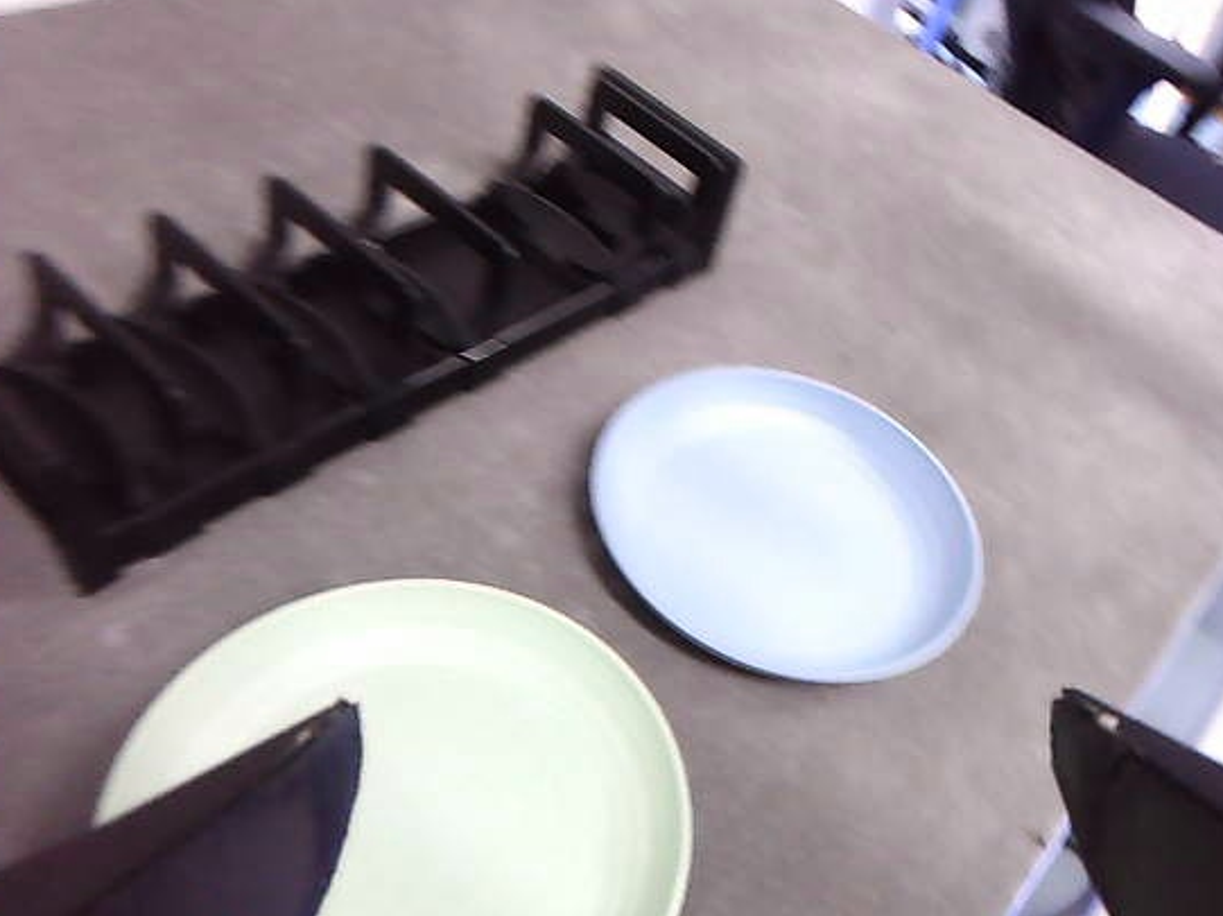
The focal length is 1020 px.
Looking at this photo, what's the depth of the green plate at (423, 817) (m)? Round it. About 0.39m from the camera.
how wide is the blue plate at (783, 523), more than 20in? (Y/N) N
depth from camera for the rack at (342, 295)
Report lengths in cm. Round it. Somewhere near 53cm.
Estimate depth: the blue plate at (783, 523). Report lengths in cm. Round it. It's about 53cm away.
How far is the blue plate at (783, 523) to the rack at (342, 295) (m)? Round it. Roughly 0.26m in a straight line.
